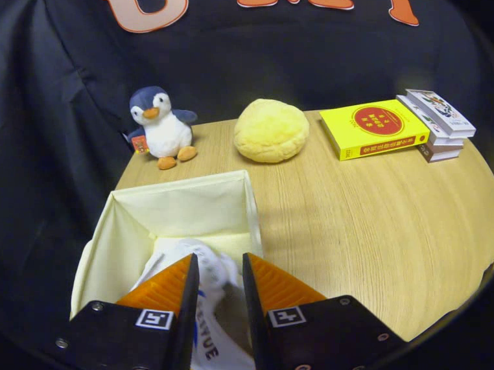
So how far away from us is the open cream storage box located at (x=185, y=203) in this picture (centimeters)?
26.7cm.
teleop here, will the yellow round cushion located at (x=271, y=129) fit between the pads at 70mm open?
No.
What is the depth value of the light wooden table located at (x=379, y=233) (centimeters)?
26.9cm.
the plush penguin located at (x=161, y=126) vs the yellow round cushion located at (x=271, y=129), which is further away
The plush penguin.
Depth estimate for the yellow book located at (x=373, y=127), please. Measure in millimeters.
387mm.
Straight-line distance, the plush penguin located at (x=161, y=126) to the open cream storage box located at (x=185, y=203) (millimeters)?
275mm.
